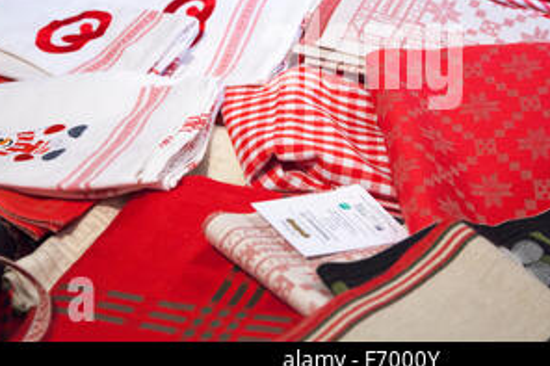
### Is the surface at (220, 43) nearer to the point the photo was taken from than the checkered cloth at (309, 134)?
no

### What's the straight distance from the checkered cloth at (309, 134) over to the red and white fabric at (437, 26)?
180 millimeters

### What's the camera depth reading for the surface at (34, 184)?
856 millimeters

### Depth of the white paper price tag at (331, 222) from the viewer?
819 millimeters

